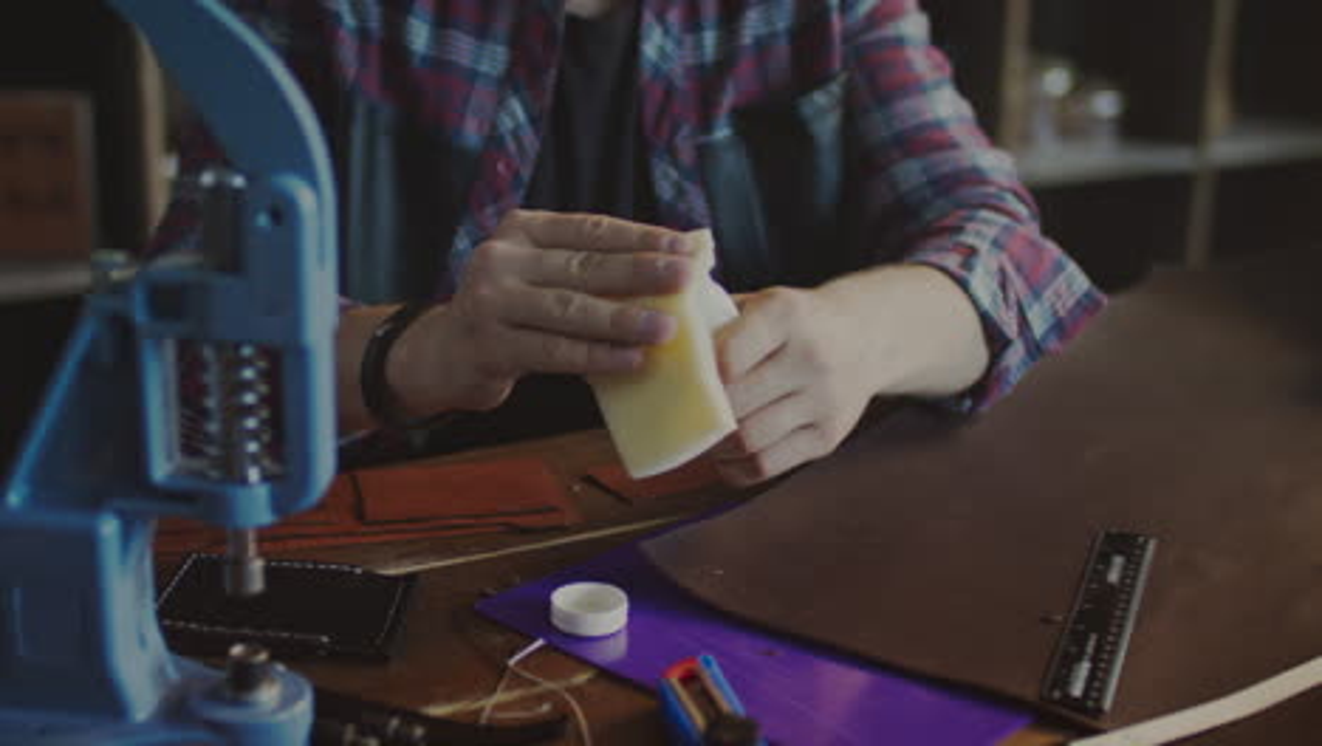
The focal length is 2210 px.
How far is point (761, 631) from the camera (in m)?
1.02
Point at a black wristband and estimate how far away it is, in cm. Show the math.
Location: (377, 365)
Edges: (377, 422), (405, 303)
Span in pixels = √((405 - 377)² + (422 - 303)²) = 122 px
Physical span ≈ 6.5 cm
Depth = focal length × physical span / span in pixels = 2210 × 6.5 / 122 = 117.7 cm
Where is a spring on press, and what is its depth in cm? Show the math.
Location: (227, 411)
Edges: (216, 343), (241, 481)
Span in pixels = √((241 - 216)² + (481 - 343)²) = 140 px
Physical span ≈ 5.5 cm
Depth = focal length × physical span / span in pixels = 2210 × 5.5 / 140 = 86.8 cm
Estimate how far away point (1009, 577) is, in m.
1.07
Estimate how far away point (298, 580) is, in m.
1.04
